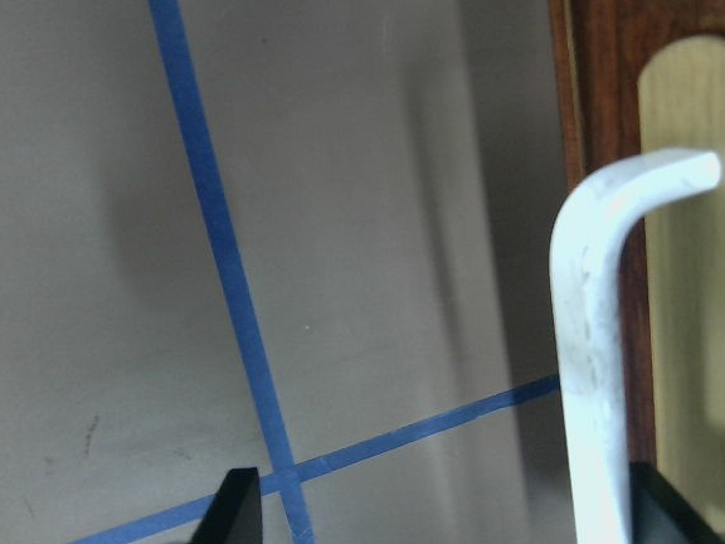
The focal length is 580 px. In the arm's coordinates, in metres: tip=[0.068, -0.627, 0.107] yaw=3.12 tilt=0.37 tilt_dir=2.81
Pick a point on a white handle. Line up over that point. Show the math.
White handle: pixel (602, 209)
Where the gripper would land: (330, 345)
Gap right in the image ≈ 0.024 m
Gap up in the image ≈ 0.076 m
Image right, in the arm's axes = (cos(yaw), sin(yaw)) = (cos(3.12), sin(3.12)) = (-1.000, 0.022)
Image up, in the arm's axes = (-sin(yaw), cos(yaw)) = (-0.022, -1.000)
Move = gap right · image right + gap up · image up = 0.024 · (-1.000, 0.022) + 0.076 · (-0.022, -1.000) = (-0.026, -0.075) m
Goal = tip + move = (0.068, -0.627) + (-0.026, -0.075) = (0.042, -0.702) m
Distance to move = √((-0.026)² + (-0.075)²) = 0.079 m
Lined up already (within 0.02 m)? 0.079 ≥ 0.02, so no
